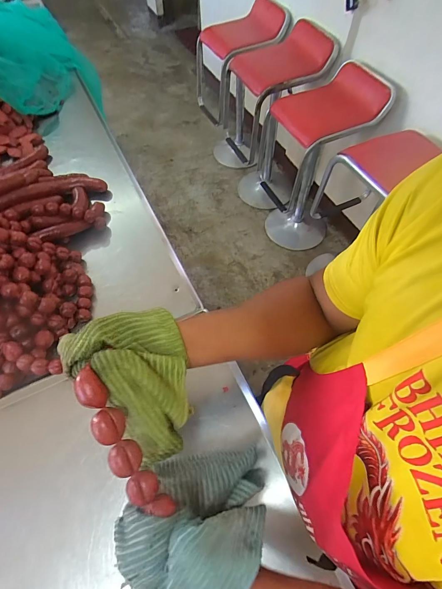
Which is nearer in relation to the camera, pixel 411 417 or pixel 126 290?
pixel 411 417

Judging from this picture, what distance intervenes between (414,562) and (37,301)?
733 millimetres

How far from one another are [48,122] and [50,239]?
0.630m

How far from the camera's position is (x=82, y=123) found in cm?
118.5

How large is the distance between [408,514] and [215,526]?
0.641 feet

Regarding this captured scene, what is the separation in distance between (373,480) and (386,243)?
23.1 centimetres

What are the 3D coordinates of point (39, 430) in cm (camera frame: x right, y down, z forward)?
(-38.1, 28.6, 65.5)

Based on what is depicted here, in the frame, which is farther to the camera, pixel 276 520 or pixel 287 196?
pixel 287 196

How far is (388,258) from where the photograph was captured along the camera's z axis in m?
0.304

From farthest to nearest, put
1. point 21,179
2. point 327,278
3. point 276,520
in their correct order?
1. point 21,179
2. point 276,520
3. point 327,278

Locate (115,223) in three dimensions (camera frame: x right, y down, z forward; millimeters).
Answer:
(-321, -216, 944)

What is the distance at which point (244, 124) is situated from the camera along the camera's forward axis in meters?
2.363

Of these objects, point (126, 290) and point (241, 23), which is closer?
point (126, 290)

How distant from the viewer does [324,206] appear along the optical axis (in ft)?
5.115

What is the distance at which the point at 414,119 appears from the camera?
1256mm

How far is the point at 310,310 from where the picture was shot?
475 mm

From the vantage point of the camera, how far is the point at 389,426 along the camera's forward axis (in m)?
0.279

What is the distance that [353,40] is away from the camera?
1406mm

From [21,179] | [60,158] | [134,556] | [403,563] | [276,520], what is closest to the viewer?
[403,563]

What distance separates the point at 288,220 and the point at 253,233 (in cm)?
23.7

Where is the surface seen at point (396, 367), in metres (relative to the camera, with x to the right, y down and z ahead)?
(0.155, 0.064, 0.276)

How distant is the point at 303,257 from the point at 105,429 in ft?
5.559

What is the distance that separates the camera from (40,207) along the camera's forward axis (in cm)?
83.3
